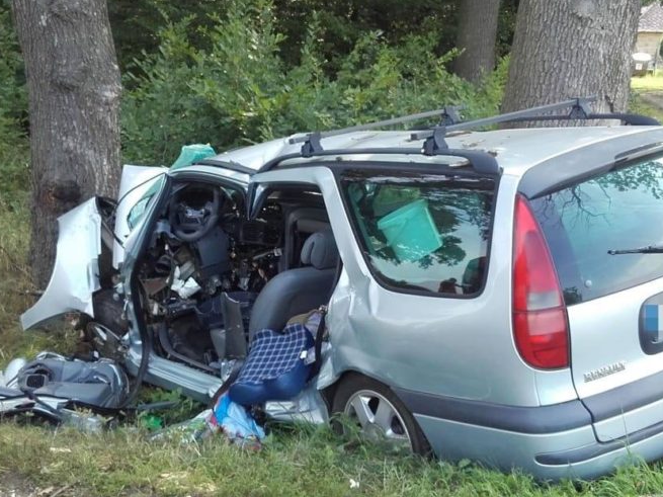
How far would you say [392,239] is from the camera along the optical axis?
4.10m

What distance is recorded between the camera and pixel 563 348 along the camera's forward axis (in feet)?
11.3

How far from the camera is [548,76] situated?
6619mm

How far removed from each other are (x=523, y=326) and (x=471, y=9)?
12.0m

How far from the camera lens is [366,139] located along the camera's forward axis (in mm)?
5001

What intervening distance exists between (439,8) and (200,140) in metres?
8.54

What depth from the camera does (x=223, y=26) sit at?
11.0 meters

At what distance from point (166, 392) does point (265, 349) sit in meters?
1.21

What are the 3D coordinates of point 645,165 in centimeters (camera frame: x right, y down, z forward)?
(138, -36, 398)

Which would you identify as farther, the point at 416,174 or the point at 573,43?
the point at 573,43

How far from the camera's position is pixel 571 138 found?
4.04 m

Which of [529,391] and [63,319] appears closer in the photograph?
[529,391]

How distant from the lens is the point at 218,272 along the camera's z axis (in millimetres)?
5573

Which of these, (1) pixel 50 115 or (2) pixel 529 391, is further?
(1) pixel 50 115

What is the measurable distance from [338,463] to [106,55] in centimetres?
435

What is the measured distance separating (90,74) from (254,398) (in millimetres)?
3574

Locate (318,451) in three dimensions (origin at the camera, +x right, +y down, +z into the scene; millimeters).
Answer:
(-59, 915, 4052)

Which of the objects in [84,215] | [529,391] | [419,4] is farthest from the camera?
[419,4]

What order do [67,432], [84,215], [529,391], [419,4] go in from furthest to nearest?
[419,4], [84,215], [67,432], [529,391]

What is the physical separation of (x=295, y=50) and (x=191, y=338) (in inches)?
426

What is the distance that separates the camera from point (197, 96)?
9638 millimetres

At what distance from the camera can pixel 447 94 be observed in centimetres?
1078

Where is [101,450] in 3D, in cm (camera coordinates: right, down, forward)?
(-108, 95, 424)
